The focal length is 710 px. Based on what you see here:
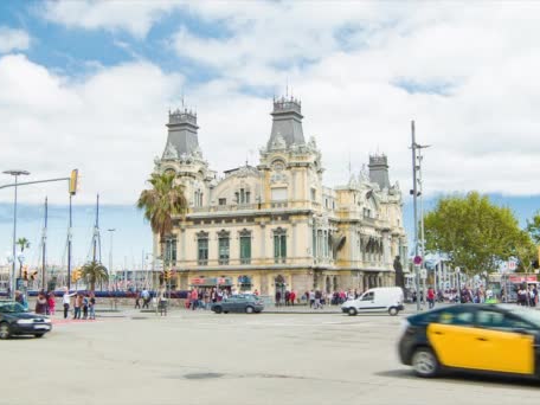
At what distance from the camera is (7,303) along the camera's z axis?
2581 cm

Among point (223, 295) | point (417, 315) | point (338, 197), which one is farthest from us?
point (338, 197)

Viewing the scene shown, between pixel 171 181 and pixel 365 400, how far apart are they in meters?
45.1

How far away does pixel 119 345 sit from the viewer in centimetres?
2214

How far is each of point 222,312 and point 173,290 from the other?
20746mm

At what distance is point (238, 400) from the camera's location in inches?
448

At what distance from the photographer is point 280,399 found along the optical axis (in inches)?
449

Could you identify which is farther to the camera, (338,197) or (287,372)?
(338,197)

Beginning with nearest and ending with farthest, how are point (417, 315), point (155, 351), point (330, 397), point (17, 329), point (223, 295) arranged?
point (330, 397) → point (417, 315) → point (155, 351) → point (17, 329) → point (223, 295)

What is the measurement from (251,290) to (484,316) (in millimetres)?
55362

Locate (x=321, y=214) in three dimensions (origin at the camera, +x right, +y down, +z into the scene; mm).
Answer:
(5008, 1209, 68968)

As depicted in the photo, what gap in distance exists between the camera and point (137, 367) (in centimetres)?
1615

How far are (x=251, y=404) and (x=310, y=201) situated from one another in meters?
56.0

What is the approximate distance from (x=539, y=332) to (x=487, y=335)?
898 millimetres

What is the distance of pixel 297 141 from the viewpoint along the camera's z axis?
6973cm

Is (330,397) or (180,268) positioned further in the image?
(180,268)

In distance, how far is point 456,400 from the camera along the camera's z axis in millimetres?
10934

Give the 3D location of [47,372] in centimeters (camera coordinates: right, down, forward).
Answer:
(-481, 368, 1540)

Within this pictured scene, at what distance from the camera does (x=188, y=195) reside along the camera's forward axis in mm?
72057

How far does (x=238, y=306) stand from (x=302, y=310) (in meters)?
4.82

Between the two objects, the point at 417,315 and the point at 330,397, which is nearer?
the point at 330,397

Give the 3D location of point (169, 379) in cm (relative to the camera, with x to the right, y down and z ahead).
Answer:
(-198, 351, 1409)

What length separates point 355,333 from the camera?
25745mm
